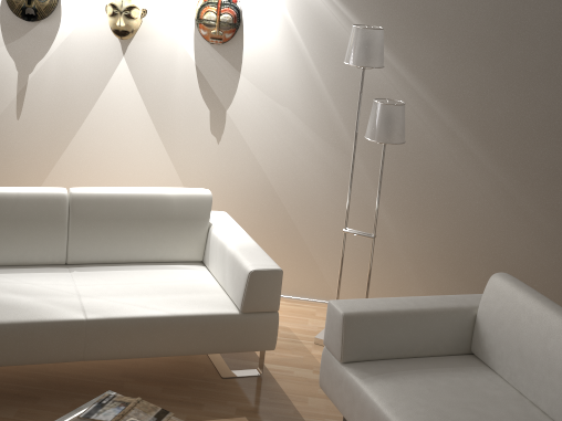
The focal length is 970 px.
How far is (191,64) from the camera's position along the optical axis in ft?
18.0

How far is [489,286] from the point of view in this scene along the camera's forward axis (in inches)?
169

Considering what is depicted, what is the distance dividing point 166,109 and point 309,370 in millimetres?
1674

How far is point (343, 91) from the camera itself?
5.45 meters

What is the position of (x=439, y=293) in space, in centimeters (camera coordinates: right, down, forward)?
(91, 46, 573)

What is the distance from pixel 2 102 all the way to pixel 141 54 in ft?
2.86

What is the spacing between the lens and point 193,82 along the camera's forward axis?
5503mm

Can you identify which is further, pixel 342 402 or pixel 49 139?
pixel 49 139

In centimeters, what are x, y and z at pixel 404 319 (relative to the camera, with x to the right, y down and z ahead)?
(51, 44, 420)

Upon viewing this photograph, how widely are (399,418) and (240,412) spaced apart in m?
0.96

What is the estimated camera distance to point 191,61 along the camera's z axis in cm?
547

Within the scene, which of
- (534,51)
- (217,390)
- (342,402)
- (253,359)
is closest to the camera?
(342,402)

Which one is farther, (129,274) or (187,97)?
(187,97)

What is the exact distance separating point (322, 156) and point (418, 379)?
184cm

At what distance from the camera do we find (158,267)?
16.1ft

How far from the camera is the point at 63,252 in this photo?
478 cm

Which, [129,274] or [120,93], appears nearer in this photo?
[129,274]

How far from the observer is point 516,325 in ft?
13.4

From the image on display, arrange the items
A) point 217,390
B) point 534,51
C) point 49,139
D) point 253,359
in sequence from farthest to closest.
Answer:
point 49,139 > point 534,51 > point 253,359 > point 217,390

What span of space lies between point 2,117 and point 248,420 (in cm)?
240

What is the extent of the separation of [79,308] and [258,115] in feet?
5.56

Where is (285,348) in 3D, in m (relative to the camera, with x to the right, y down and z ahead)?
(0.02, 0.68, 5.14)

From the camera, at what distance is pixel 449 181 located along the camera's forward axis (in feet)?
18.2
